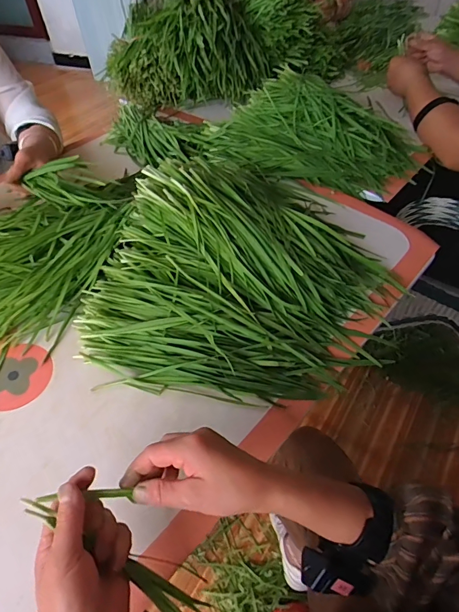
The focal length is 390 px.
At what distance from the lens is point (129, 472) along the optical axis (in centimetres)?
34.0

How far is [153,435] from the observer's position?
0.447 meters

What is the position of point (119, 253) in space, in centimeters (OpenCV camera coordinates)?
(-16.0, -7.7, 57.2)

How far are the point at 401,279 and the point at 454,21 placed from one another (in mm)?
981

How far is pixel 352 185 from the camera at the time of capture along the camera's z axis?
2.447 feet

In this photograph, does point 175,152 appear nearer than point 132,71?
Yes

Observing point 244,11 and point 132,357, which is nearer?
point 132,357

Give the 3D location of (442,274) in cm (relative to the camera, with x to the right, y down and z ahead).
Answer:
(58.1, -8.5, 107.3)

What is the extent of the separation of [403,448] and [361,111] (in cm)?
89.9

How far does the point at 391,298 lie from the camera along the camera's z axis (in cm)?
56.7

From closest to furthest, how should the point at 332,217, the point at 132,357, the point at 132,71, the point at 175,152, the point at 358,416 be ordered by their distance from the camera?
1. the point at 132,357
2. the point at 332,217
3. the point at 175,152
4. the point at 132,71
5. the point at 358,416

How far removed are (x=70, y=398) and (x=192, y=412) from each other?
0.151 metres

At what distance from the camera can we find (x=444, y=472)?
1100 mm

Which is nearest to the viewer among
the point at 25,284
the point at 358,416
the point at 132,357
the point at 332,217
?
the point at 132,357

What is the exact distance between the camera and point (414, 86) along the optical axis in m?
0.834

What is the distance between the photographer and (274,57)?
3.164 feet

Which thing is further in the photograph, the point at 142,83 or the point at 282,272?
the point at 142,83

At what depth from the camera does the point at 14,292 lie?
547 mm

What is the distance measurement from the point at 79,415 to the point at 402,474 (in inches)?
38.31

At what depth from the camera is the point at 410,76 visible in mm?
842

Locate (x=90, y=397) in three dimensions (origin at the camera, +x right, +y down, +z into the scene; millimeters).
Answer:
(-169, 112, 478)

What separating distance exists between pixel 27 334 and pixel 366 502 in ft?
1.522

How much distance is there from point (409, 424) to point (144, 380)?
988mm
